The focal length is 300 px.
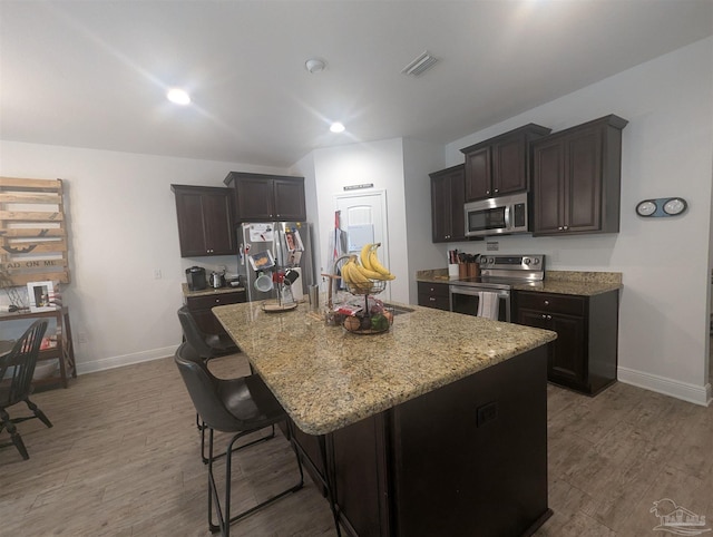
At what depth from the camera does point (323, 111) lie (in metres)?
2.91

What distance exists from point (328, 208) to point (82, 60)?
2.52 metres

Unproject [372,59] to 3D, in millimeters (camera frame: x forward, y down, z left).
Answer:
(2146, -1513, -117)

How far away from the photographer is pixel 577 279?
9.36 ft

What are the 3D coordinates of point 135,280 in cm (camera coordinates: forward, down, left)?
(381, 15, 285)

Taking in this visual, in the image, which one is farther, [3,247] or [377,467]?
[3,247]

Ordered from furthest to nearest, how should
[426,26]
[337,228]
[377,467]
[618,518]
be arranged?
[337,228], [426,26], [618,518], [377,467]

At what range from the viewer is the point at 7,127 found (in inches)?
114

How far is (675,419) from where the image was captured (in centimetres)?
206

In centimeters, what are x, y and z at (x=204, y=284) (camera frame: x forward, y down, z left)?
(404, 22, 207)

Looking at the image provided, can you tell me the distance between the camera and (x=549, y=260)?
10.1ft

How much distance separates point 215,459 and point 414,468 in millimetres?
1545

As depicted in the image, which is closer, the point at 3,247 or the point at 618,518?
the point at 618,518

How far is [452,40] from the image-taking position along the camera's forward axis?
6.56 ft

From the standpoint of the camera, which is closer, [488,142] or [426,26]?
[426,26]

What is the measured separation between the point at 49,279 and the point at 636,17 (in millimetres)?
5656

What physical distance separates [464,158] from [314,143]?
6.43ft

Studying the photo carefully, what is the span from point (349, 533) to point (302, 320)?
1025 mm

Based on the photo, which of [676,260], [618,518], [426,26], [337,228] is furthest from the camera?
[337,228]

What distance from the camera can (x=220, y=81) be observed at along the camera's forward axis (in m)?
2.31

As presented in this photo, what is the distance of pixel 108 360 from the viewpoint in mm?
3664

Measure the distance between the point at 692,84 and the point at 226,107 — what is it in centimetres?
369

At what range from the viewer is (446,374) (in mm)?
917
